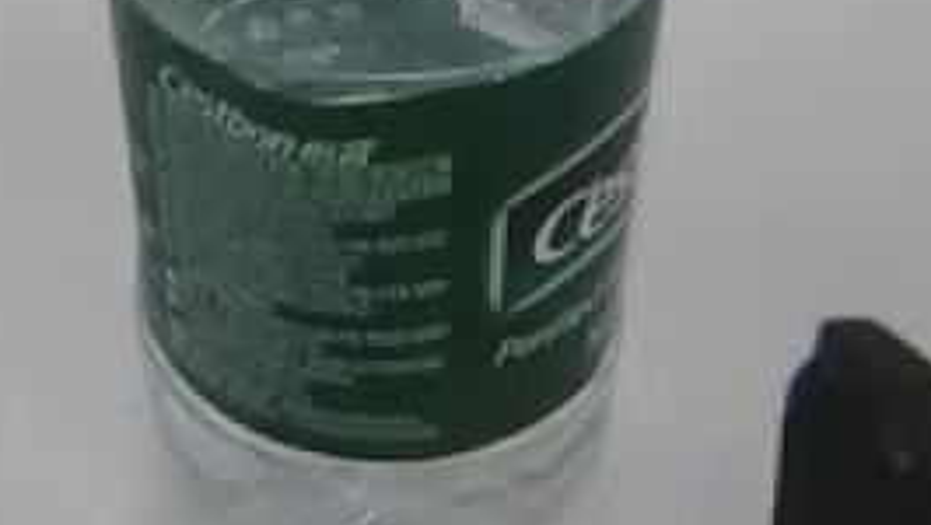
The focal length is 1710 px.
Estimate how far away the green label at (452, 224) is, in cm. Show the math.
Physical size ≈ 5.1 cm
Endpoints: (141, 224), (628, 224)
Size in the image = 628 - 141 = 487 px
Depth = focal length * physical size / size in the image = 1710 * 5.1 / 487 = 17.9 cm
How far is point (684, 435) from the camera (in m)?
0.221
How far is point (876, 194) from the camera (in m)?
0.253
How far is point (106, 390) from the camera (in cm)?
22.7
